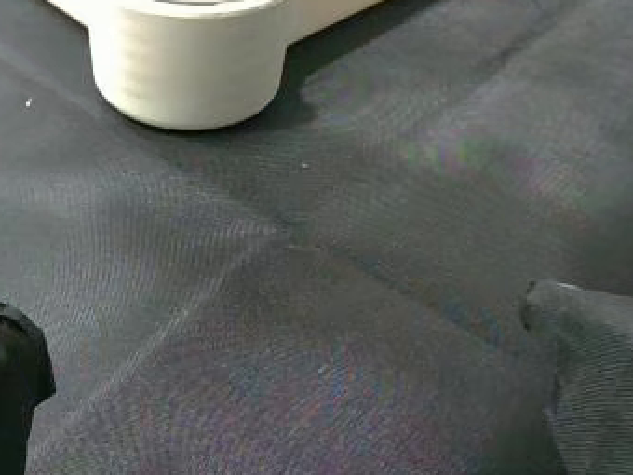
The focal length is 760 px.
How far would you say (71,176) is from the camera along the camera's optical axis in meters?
0.18

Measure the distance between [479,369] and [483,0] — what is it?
0.16 m

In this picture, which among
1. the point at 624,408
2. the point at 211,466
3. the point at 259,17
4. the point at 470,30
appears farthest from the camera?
the point at 470,30

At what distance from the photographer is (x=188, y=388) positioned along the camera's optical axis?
147mm

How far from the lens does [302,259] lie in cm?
17.8

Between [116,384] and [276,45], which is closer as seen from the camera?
[116,384]

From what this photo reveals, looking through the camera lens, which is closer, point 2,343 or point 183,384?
point 2,343

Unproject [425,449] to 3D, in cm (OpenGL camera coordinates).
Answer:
(2.0, -4.0, -14.7)

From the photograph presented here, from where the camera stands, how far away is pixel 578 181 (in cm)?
21.0

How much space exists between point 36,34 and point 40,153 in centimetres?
5.9

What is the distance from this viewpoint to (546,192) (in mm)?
205

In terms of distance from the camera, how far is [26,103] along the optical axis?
201mm

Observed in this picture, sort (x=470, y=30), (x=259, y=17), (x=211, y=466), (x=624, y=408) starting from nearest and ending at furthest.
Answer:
(x=624, y=408) < (x=211, y=466) < (x=259, y=17) < (x=470, y=30)

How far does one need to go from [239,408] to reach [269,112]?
0.10 m

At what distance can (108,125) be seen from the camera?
201mm

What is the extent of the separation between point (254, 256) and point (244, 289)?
0.035 feet

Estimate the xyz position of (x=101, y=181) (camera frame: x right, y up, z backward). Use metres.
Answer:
(-0.053, 0.014, -0.184)

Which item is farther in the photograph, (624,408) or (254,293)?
(254,293)

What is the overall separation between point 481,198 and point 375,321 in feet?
0.17

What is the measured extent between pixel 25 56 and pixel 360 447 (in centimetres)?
14.9

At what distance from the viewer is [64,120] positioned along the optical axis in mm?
199

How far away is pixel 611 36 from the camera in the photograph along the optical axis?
270 millimetres

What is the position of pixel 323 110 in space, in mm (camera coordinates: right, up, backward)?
(1, 36, -220)
